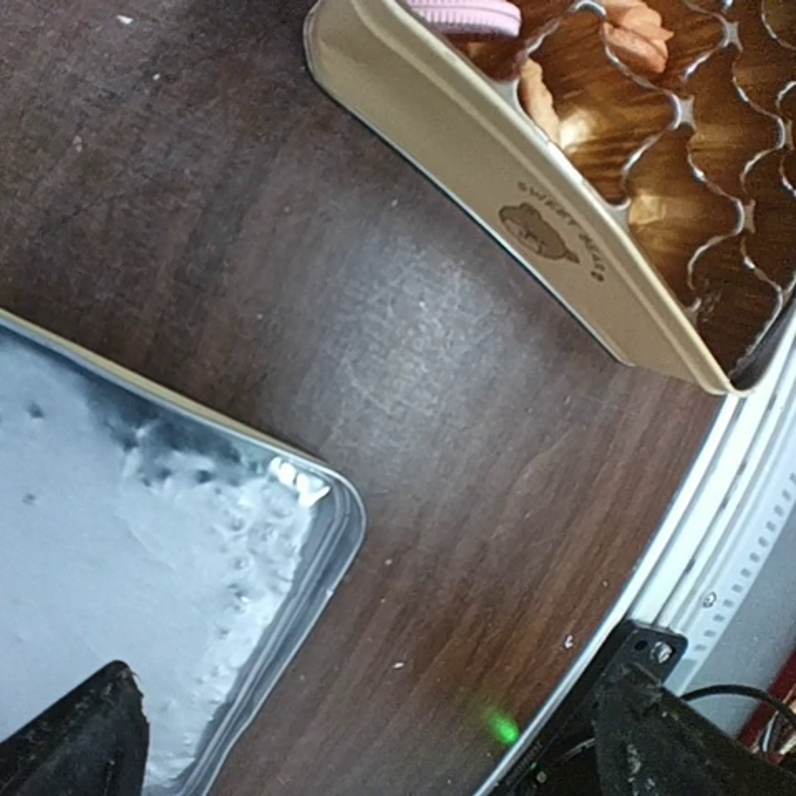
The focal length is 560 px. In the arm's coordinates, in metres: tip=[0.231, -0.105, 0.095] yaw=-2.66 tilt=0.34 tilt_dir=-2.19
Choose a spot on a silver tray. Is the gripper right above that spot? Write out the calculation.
Silver tray: pixel (40, 518)
Spot straight below the gripper: (287, 510)
Error right in the picture ≈ -0.080 m
Error up in the picture ≈ 0.005 m
Picture right, in the arm's axes = (cos(yaw), sin(yaw)) = (cos(-2.66), sin(-2.66)) = (-0.886, -0.463)
Picture up, in the arm's axes = (-sin(yaw), cos(yaw)) = (0.463, -0.886)
Move = error right * picture right + error up * picture up = -0.080 * (-0.886, -0.463) + 0.005 * (0.463, -0.886) = (0.073, 0.033) m
Goal = tip + move = (0.231, -0.105) + (0.073, 0.033) = (0.304, -0.072) m
Distance to move = sqrt(0.073^2 + 0.033^2) = 0.080 m
Lined up (within 0.02 m)? 0.080 >= 0.02, so no
